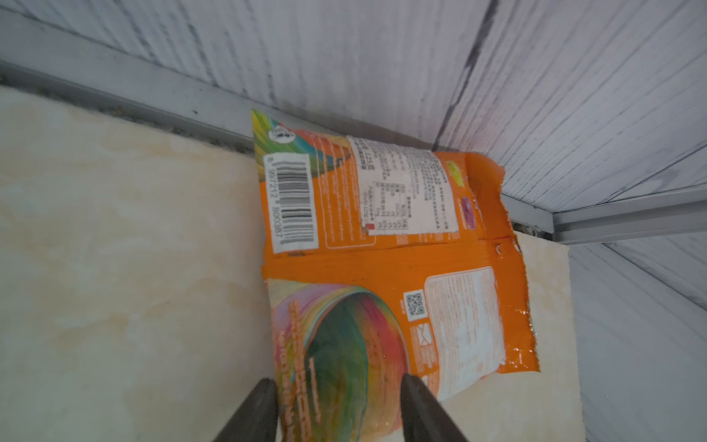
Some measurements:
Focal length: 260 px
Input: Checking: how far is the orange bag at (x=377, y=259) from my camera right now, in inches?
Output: 4.3in.
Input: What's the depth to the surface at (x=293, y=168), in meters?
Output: 0.096m.
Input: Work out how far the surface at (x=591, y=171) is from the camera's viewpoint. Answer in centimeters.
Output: 20.0cm.
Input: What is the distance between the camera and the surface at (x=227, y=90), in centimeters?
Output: 12.2cm.
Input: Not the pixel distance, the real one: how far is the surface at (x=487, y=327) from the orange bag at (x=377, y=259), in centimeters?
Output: 7.6cm.
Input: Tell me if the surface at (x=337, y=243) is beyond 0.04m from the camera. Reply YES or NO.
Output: YES.
